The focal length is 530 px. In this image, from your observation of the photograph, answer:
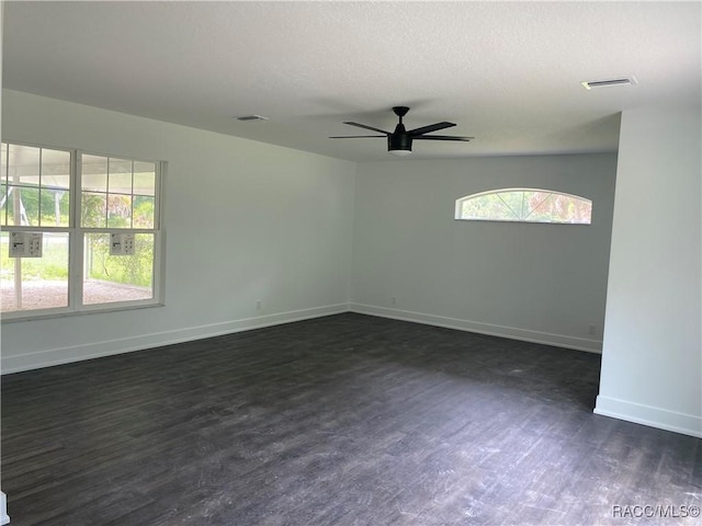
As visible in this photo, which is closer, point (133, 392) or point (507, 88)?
point (507, 88)

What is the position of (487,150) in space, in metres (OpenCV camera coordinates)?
(1.71, -1.41, 6.58)

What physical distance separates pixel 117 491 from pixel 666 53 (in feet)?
12.2

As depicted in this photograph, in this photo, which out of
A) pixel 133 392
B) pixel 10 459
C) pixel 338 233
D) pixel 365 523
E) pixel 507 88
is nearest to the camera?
pixel 365 523

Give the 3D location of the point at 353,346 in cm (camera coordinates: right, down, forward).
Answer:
(3, 100, 625)

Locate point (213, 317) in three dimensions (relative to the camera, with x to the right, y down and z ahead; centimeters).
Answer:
(-169, 67, 645)

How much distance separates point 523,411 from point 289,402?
1909 millimetres

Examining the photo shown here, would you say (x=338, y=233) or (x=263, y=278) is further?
(x=338, y=233)

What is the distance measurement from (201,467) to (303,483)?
627 mm

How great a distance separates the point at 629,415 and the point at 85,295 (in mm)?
5058

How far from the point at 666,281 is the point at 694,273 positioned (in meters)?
0.19

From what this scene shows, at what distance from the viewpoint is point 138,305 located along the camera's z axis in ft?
18.7

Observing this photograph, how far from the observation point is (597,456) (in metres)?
3.50

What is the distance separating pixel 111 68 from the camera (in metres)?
3.62

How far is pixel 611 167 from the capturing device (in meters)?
6.33

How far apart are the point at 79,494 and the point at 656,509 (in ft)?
10.1

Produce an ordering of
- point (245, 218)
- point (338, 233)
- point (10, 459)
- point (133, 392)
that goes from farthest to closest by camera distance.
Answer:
point (338, 233)
point (245, 218)
point (133, 392)
point (10, 459)

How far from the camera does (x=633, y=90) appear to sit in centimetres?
355

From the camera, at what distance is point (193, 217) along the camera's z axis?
239 inches

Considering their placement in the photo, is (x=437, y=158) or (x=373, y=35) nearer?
(x=373, y=35)

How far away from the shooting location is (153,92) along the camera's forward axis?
169 inches

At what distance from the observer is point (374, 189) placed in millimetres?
8320

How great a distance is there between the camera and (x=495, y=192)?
23.8 ft
